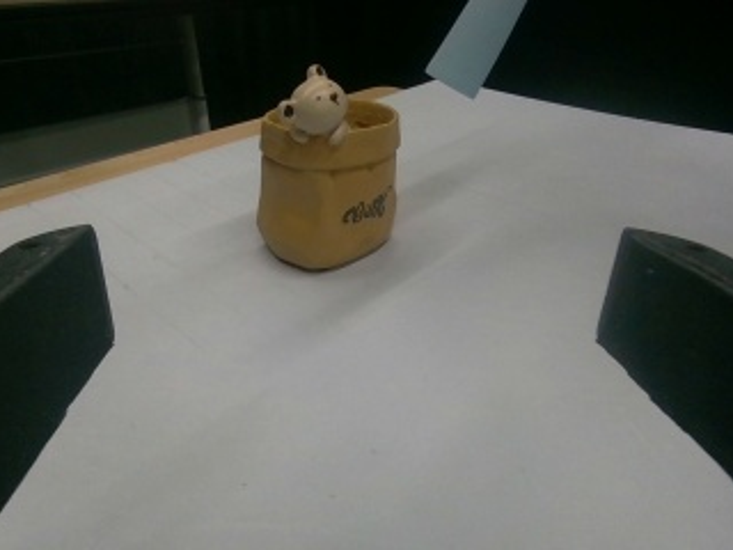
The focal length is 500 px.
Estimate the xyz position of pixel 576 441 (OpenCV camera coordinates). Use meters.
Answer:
(0.079, 0.063, 0.193)

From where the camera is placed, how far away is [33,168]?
1.472 meters

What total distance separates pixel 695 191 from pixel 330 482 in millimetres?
369

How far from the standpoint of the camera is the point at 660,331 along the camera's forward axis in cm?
8.1

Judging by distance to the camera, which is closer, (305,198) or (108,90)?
(305,198)

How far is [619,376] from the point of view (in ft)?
0.730

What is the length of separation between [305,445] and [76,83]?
66.84 inches

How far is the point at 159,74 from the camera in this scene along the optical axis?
1.653 meters

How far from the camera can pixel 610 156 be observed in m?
0.449

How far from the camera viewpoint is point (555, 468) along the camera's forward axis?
18.2cm

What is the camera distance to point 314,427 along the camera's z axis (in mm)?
192

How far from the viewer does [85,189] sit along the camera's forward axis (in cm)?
37.2

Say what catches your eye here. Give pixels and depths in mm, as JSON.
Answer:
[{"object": "cup", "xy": [328, 191], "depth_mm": 256}]

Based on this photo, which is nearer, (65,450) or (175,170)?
(65,450)

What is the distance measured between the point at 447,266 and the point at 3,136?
1601mm

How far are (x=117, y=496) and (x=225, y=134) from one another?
439 millimetres

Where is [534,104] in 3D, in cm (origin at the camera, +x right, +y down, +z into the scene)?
(19.4, -19.8, 59.1)

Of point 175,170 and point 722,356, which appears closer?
point 722,356
